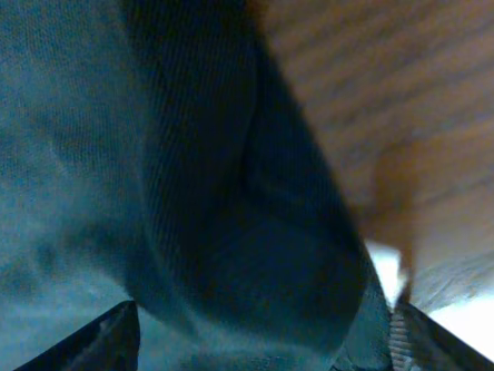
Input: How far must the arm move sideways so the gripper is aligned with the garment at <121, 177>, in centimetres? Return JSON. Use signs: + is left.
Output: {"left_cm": 3.7}
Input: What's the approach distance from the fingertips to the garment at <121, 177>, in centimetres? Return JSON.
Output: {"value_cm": 1.5}
